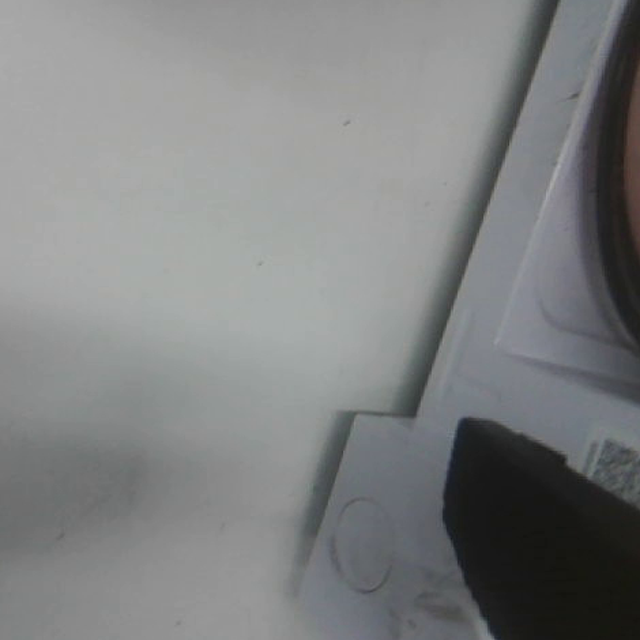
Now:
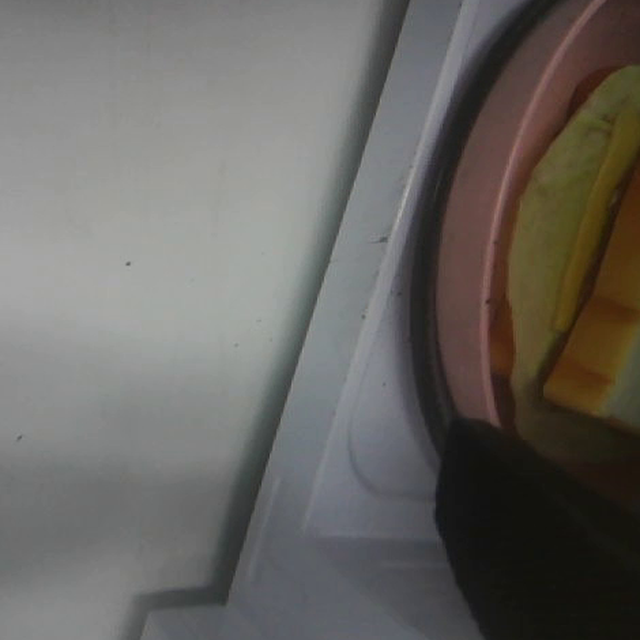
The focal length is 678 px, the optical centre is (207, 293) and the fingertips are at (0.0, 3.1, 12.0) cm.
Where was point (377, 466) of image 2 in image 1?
[559, 304]
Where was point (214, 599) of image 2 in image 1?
[404, 415]
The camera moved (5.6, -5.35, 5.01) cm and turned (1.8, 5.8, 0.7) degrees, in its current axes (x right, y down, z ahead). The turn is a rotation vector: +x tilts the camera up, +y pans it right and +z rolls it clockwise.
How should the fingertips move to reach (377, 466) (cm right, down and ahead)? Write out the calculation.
In image 1: (559, 304)
Lens distortion: small
With the camera's turn undone = (559, 304) rotated by (-1.8, -5.8, -0.7) degrees = (476, 321)
Parallax in y = 321 - 466 = -145 px
Pixels from centre = 321 - 293 = 28 px
Depth = (focal length · move down - pixels from centre · move ahead) / parallax = (678 · (-5.35) - 28 · 5.01) / (-145) = (-3627.3 - 140.28) / (-145) = -3767.58 / (-145) = 26.0 cm
Right of the camera = (x - centre x) · depth / focal length = (377 - 207) · 26.0 / 678 = 6.5 cm
Down from the camera = (y - centre y) · depth / focal length = (466 - 293) · 26.0 / 678 = 6.6 cm
From the fingertips = (right, down, depth) - fingertips = (6.5, 6.6, 26.0) - (0.0, 3.1, 12.0) = (6.5, 3.5, 14.0) cm
If I closed now, would that point be between the fingertips? no
